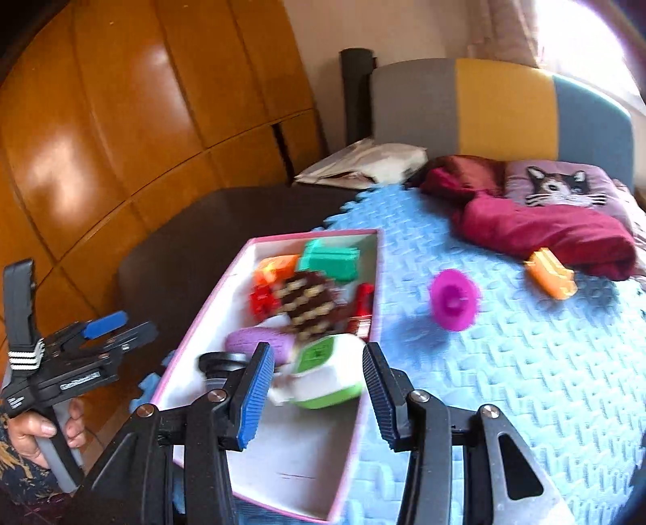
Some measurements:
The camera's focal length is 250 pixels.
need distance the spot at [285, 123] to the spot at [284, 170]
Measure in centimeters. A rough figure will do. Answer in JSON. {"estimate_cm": 27}
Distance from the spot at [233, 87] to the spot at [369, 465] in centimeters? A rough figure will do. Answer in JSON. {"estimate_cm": 131}
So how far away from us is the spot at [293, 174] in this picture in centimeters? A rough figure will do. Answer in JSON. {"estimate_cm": 125}
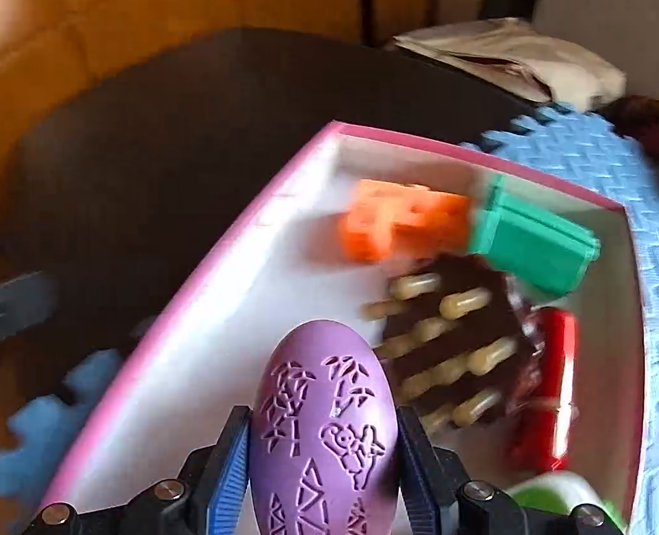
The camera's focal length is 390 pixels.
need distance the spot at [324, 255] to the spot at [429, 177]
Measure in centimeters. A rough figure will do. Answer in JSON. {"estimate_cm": 9}
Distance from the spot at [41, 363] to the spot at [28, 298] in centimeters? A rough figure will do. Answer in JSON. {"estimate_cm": 11}
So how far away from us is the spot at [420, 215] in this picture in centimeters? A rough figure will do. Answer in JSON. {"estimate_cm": 19}
